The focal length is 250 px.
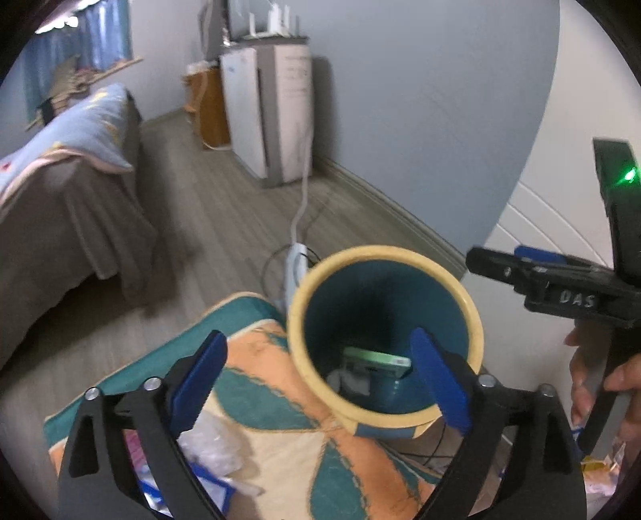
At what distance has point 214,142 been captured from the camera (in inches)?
49.08

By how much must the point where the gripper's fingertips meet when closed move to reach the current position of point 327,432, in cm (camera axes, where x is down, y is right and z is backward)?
(14.8, 0.7, -9.3)

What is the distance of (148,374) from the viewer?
0.806ft

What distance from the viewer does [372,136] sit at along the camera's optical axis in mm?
709

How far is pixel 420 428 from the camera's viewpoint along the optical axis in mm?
205

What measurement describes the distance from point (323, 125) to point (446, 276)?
0.810 meters

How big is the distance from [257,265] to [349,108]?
0.605m

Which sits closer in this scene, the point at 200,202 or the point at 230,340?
the point at 230,340

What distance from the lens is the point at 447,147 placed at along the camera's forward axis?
51.5 cm

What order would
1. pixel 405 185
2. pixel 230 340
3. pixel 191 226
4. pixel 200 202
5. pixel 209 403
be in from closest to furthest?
1. pixel 209 403
2. pixel 230 340
3. pixel 405 185
4. pixel 191 226
5. pixel 200 202

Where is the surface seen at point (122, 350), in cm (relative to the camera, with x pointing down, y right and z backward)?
(23.6, -54.3, -48.3)

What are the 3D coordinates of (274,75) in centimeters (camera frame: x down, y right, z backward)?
(-62.4, -15.2, -62.6)

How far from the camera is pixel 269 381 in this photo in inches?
10.38

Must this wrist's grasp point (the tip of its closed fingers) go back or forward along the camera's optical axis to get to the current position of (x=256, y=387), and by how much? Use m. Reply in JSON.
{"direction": "forward", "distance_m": 0.128}

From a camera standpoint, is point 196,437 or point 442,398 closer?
point 442,398

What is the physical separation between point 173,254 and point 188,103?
1.170m

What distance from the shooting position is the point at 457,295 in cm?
32.2

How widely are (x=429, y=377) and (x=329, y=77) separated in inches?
37.34

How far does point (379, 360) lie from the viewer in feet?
1.448

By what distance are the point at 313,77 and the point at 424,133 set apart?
531 millimetres

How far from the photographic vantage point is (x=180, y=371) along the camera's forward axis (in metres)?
0.076

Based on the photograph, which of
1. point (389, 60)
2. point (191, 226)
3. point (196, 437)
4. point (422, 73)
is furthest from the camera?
point (191, 226)

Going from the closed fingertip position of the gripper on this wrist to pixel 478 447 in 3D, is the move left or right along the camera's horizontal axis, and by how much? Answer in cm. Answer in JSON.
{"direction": "right", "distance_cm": 4.0}

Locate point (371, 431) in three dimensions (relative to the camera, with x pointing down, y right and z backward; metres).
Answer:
(0.171, 0.052, -0.206)

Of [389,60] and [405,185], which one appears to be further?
[405,185]

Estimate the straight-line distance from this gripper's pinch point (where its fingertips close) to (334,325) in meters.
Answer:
0.341

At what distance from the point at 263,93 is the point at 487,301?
87.0cm
